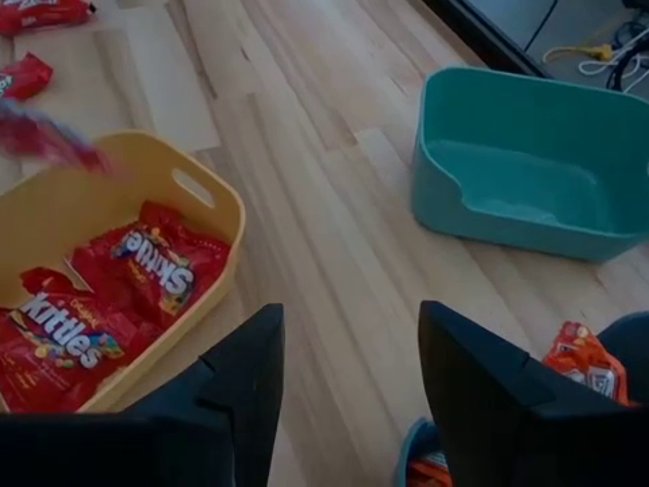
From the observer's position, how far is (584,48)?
6.674 ft

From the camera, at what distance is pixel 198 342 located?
0.757ft

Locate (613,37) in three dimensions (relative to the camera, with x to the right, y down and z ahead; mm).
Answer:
(1325, -949, 2097)

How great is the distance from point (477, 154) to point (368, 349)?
177mm

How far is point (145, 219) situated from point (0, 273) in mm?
78

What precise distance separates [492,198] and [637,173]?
89mm

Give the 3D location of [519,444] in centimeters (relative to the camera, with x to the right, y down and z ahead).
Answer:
(2.7, 2.8, 6.3)

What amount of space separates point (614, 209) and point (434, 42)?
8.60 inches

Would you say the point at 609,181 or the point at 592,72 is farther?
the point at 592,72

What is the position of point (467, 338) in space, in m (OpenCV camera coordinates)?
(0.027, 0.018, 0.084)

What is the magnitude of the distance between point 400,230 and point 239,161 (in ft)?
0.397

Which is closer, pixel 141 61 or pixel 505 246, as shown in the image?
pixel 505 246

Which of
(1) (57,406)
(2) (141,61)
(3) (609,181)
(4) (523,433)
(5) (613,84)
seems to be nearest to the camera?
(4) (523,433)

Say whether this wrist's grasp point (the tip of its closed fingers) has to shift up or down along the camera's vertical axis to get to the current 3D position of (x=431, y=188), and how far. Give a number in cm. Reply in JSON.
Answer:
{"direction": "up", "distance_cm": 5.1}

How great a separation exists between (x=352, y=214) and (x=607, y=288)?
0.531 feet

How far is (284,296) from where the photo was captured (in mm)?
252

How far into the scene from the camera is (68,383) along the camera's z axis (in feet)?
0.652

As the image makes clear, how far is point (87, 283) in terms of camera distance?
237 mm

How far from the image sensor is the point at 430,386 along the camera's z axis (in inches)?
3.71

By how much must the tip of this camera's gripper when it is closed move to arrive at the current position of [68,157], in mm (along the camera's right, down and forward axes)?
(-104, -53, 56)

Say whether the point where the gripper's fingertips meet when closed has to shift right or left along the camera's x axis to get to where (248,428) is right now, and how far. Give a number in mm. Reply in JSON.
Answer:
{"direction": "left", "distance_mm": 17}

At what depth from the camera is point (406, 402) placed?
22.4cm

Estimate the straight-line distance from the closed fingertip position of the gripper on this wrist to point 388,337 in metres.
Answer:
0.142

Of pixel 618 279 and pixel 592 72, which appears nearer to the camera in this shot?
pixel 618 279

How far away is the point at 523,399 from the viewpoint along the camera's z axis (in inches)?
2.47

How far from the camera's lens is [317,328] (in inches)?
9.56

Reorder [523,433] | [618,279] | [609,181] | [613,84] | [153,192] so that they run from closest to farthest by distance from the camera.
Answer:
[523,433] < [153,192] < [618,279] < [609,181] < [613,84]
